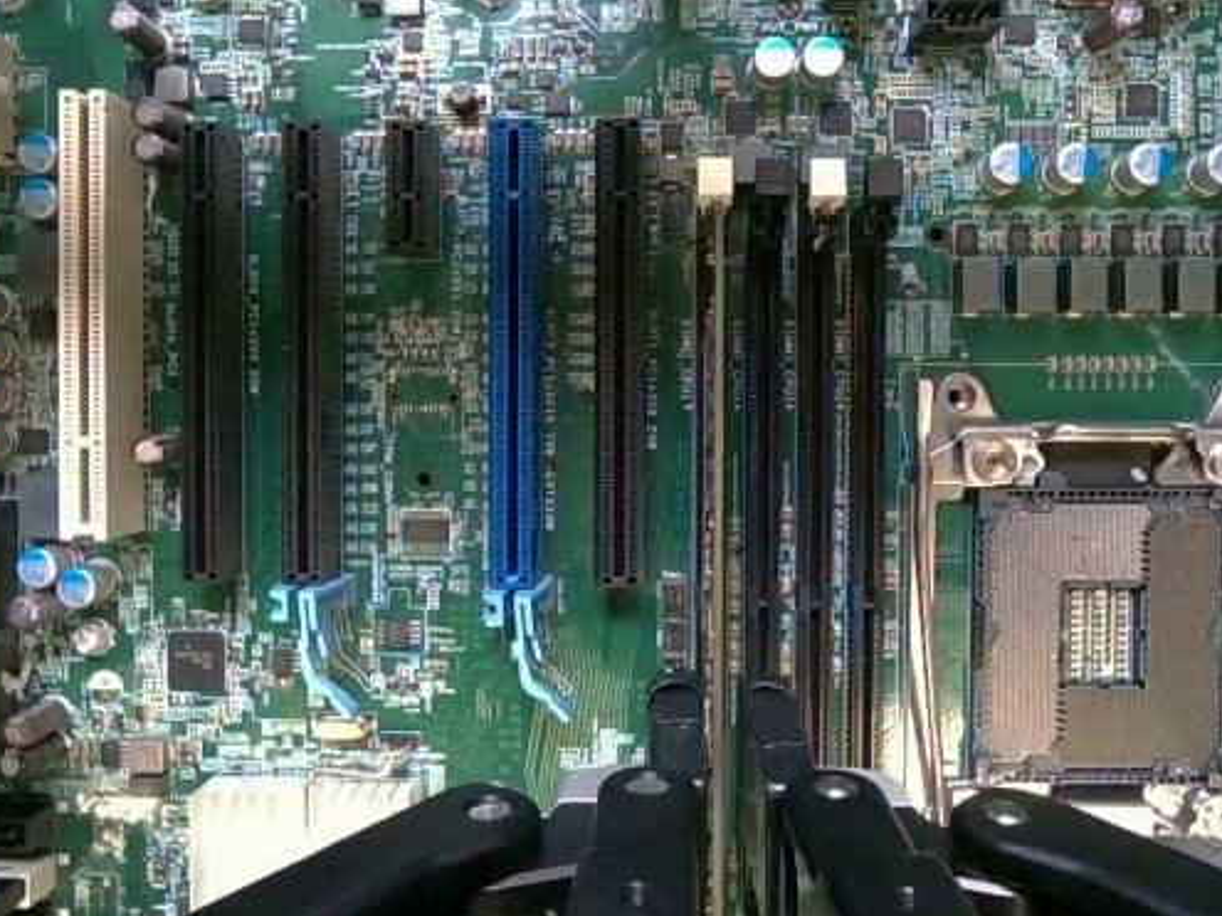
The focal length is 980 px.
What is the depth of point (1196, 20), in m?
0.191
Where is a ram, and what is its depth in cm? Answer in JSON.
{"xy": [717, 561], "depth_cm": 19.1}
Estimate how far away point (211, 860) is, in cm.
18.9
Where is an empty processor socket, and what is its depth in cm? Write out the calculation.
Location: (1094, 638)
Edges: (1099, 781), (1102, 493)
Apparent size = sqrt((1102 - 1099)**2 + (781 - 493)**2) = 288 px
True size ~ 5.7 cm
Depth = focal length * true size / apparent size = 980 * 5.7 / 288 = 19.4 cm
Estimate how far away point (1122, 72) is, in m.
0.191
